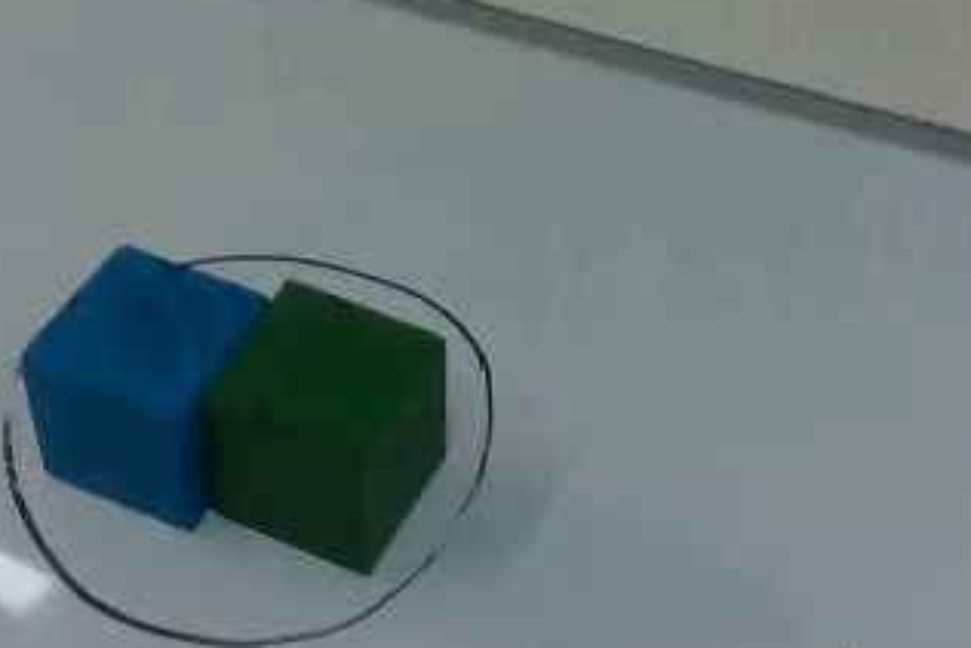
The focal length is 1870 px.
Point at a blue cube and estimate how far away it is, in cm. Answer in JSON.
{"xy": [118, 370], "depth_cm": 49.1}
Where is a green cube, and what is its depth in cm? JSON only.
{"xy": [330, 400], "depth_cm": 48.3}
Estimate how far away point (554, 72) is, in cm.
67.0
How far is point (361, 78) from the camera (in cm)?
66.8
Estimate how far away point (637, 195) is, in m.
0.619
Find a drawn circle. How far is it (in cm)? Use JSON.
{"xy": [219, 585], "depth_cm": 50.3}
